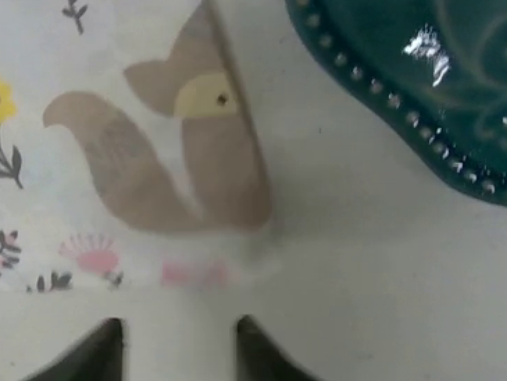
the plate @ (484, 34) distance (gripper tips) ... 3.8 in
